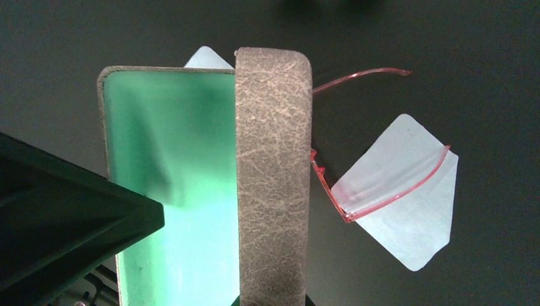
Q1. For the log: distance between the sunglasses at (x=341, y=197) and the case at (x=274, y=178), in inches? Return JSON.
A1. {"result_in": 10.6}

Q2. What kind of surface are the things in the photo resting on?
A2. They are resting on a plain, very dark surface.

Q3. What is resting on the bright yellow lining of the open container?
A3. The lining is green, not yellow, and nothing is resting on it.

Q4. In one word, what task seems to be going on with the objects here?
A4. Packing

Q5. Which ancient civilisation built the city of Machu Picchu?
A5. Machu Picchu was built by the Inca.

